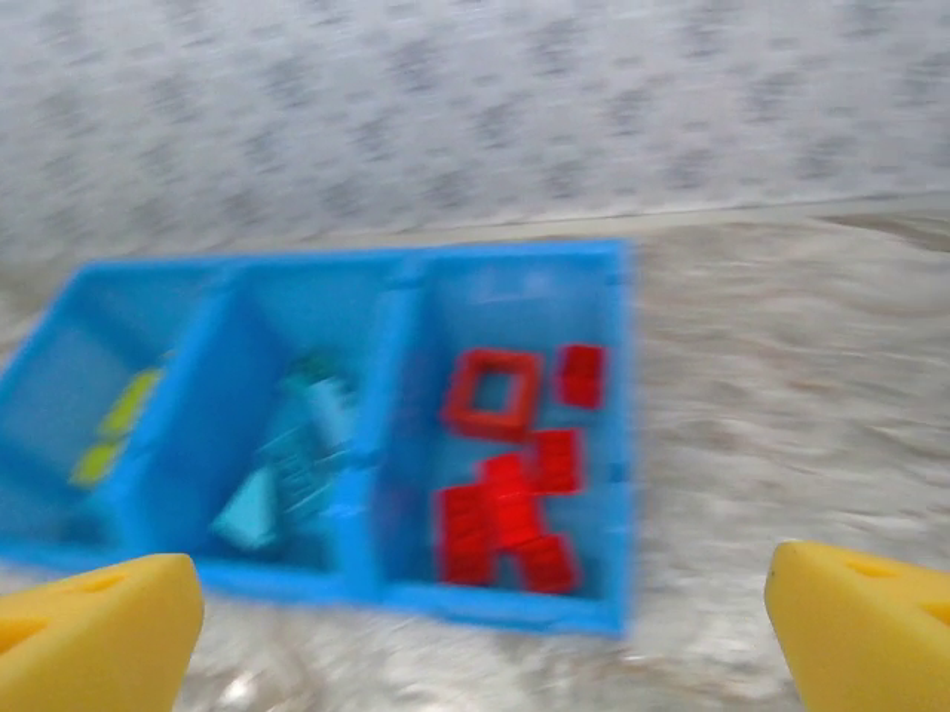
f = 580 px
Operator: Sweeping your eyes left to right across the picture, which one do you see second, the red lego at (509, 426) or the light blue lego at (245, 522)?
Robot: The red lego
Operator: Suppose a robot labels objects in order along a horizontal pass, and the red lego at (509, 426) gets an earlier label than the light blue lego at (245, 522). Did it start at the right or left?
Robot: Right
